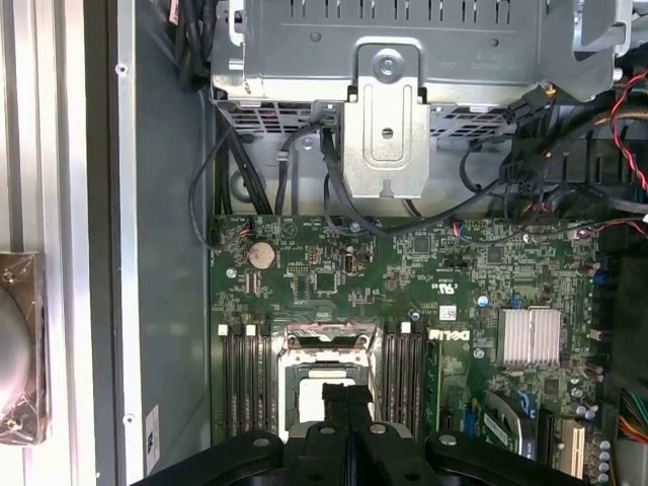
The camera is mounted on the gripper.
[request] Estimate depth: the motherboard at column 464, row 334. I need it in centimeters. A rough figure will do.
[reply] About 32 cm.
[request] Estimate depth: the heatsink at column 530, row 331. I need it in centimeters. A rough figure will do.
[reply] About 31 cm.
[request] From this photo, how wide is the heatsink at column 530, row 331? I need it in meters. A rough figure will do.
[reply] About 0.05 m.
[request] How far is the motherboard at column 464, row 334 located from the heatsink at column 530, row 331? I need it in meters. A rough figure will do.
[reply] About 0.05 m.
